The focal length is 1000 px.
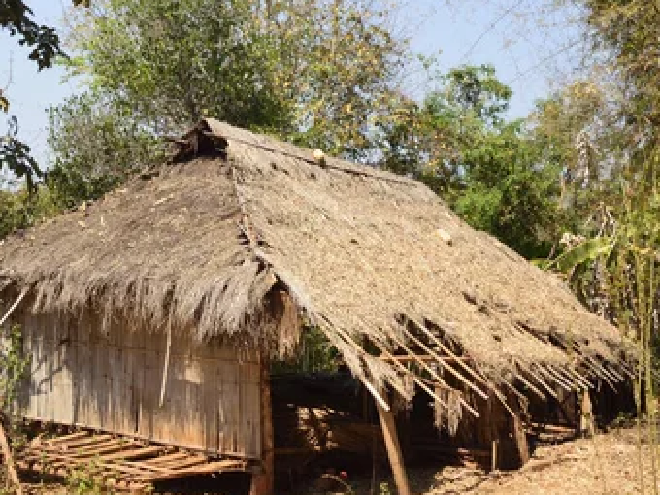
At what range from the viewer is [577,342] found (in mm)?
10434

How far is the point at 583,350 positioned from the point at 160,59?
8298 mm

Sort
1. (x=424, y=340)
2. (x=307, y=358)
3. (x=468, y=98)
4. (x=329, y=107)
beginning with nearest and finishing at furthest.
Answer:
(x=424, y=340)
(x=307, y=358)
(x=329, y=107)
(x=468, y=98)

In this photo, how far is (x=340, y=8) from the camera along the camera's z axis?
18670mm

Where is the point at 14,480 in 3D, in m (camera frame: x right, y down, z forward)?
(-2.13, 1.57, 6.66)

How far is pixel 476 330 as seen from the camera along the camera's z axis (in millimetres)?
8608

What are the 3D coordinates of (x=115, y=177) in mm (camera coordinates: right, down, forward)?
(-3202, -1043, 14741)

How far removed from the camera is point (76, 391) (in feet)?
29.9

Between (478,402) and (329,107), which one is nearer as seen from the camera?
(478,402)

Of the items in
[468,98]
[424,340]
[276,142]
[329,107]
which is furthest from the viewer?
[468,98]

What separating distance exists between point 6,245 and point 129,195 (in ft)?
4.36

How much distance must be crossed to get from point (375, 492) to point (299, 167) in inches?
147

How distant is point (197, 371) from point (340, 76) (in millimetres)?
10246

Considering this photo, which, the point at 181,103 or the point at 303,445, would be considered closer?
the point at 303,445

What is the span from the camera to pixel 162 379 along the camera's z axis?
840 centimetres

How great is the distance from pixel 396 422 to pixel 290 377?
2009mm

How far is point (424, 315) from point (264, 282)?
1.70 meters

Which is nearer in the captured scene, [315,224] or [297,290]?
[297,290]

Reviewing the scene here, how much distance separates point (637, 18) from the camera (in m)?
8.48

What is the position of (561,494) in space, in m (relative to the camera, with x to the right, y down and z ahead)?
(1.83, 1.95, 7.98)

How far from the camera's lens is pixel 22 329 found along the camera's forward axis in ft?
31.5

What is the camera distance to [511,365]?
328 inches

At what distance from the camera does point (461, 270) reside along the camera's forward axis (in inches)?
404
